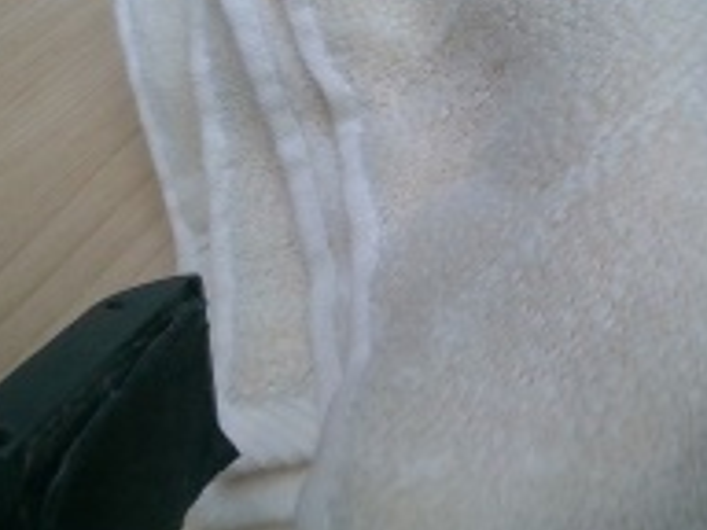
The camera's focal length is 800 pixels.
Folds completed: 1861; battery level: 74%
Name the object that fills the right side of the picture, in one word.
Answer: Towel
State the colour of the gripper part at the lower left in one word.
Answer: Black
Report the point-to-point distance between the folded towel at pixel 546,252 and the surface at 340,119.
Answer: ~6.9 cm
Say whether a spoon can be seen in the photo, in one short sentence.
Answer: No, there is no spoon in the photo.
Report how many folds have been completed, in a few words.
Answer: 1861 folds
